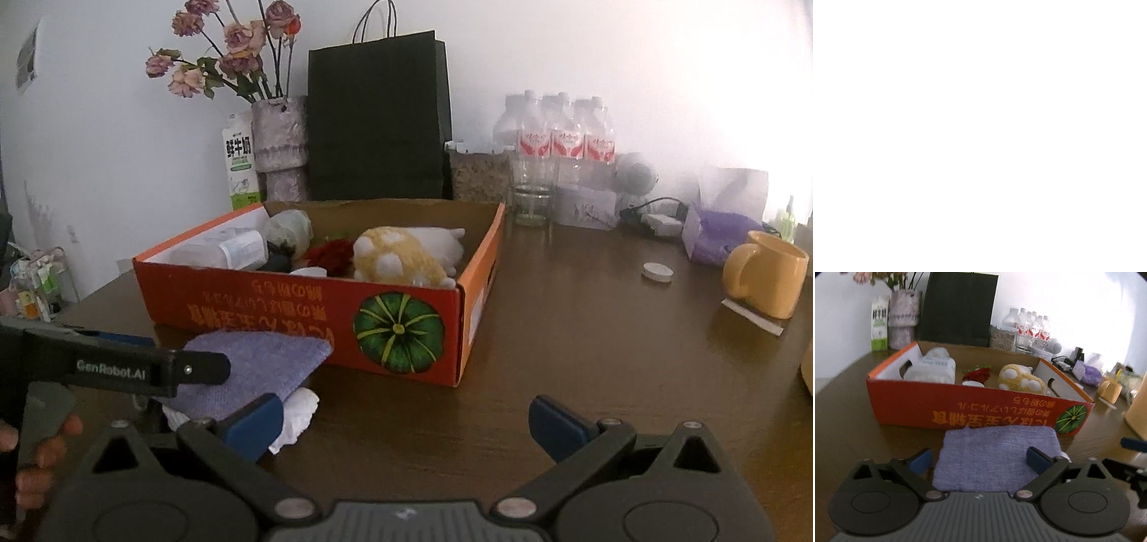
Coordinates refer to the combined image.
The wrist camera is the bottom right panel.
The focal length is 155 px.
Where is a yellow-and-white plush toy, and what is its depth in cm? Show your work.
Pixel: (1019, 381)
Edges: (998, 375), (1043, 381)
Size in the image = √((1043 − 998)² + (381 − 375)²) = 45 px
Physical size ≈ 8.9 cm
Depth = focal length × physical size / size in the image = 155 × 8.9 / 45 = 30.7 cm
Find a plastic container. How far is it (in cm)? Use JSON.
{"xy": [931, 369], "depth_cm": 19.0}
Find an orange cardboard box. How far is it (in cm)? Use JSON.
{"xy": [960, 407], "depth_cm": 18.1}
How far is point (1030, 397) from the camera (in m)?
0.18
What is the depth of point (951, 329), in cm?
51.0
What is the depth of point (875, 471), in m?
0.07
